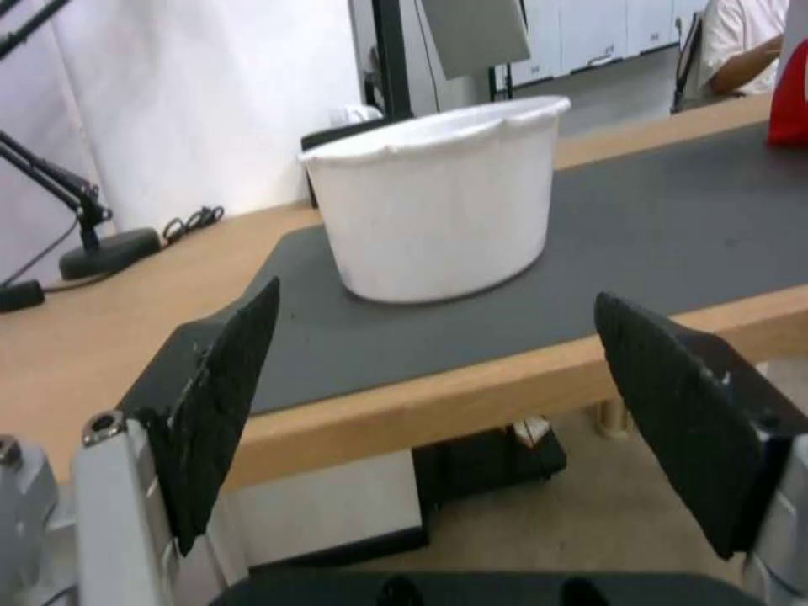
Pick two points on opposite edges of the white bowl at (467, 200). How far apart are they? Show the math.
Physical span: about 18.2 cm
Edge pixels: (326, 231), (550, 182)
Span in the image = sqrt((550 - 326)^2 + (231 - 182)^2) = 229 px
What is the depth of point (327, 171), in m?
0.301
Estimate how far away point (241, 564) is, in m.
1.070
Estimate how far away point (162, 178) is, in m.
0.830
